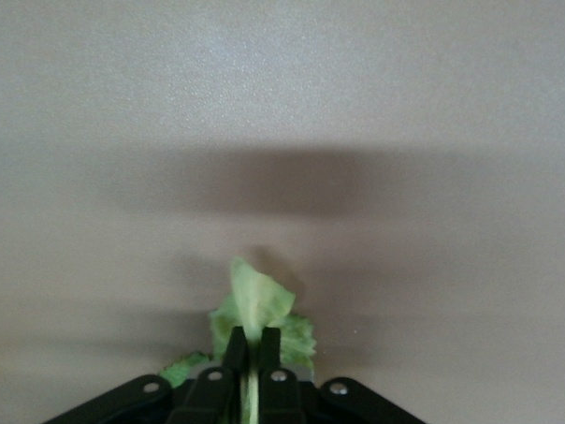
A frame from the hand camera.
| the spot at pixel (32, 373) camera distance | 18.5 centimeters. |
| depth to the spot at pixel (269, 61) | 14.9 centimeters. |
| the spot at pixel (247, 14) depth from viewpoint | 14.5 centimeters. |
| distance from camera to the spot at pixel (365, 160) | 15.7 centimeters. |
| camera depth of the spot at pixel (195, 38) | 14.7 centimeters. |
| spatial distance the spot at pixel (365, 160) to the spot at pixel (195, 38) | 8.6 centimeters. |
